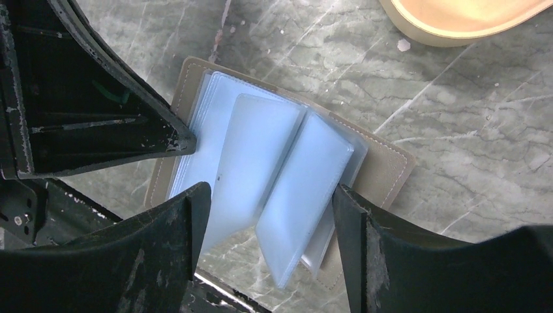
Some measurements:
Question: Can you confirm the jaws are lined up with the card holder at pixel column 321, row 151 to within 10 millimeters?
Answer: no

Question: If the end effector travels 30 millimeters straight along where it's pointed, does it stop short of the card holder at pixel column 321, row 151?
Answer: no

